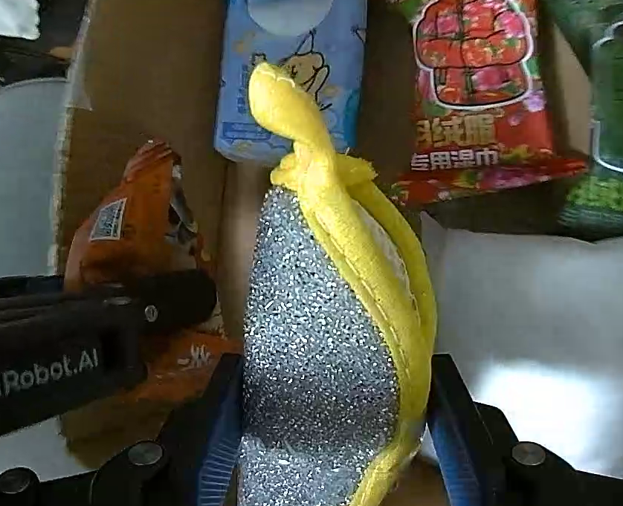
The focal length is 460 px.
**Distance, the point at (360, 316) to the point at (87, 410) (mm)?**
168 millimetres.

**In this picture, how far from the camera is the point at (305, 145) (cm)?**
9.5 centimetres.

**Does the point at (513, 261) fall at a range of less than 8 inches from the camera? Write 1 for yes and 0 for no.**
1

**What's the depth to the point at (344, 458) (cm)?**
9.7 centimetres.

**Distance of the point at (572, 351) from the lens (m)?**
0.122 metres.

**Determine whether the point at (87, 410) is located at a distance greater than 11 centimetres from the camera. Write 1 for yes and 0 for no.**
1

